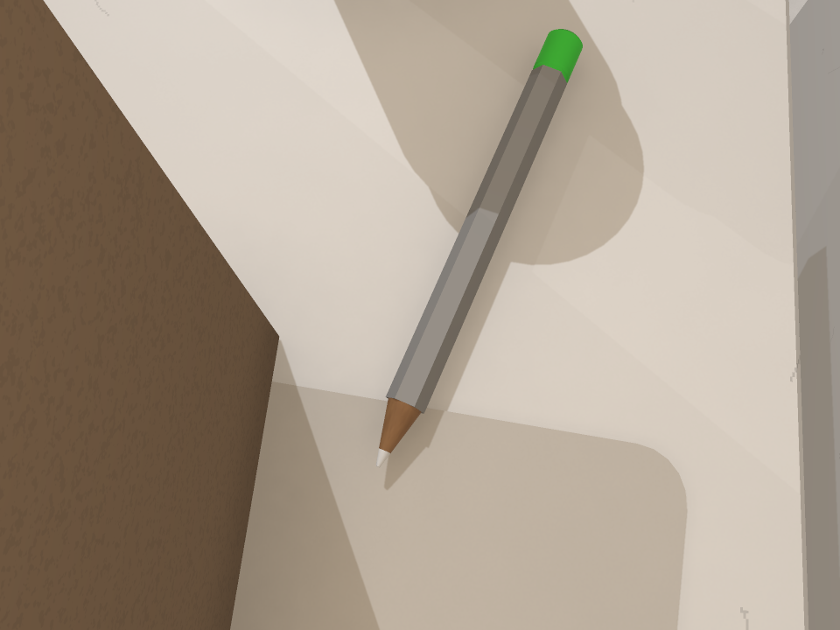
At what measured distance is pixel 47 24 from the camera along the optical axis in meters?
0.085

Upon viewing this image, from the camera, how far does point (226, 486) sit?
0.608 ft

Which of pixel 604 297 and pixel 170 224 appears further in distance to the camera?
pixel 604 297

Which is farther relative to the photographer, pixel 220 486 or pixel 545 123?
pixel 545 123

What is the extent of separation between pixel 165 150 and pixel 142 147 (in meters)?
0.135

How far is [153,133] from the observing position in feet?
0.796

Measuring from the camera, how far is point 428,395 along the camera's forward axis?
0.215m

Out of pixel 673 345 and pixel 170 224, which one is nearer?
pixel 170 224

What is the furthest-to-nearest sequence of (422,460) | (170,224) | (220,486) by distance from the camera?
(422,460)
(220,486)
(170,224)

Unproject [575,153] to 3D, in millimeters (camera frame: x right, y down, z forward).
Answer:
(45, -47, 241)

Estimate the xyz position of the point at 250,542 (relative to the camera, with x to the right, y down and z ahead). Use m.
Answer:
(-0.043, 0.058, 0.212)

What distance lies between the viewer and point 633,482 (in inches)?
8.53

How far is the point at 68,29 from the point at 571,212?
6.34 inches

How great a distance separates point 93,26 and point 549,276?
15.7cm

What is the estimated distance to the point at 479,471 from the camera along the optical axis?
217 millimetres

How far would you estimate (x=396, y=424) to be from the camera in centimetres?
21.1

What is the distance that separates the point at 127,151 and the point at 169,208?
0.76 inches

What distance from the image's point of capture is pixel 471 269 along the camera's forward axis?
221mm

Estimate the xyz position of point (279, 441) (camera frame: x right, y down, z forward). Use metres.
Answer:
(-0.037, 0.033, 0.219)

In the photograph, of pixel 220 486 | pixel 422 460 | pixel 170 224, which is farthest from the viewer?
pixel 422 460

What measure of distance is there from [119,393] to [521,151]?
0.474 feet

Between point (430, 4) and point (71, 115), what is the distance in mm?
182

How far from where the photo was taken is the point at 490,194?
8.90 inches
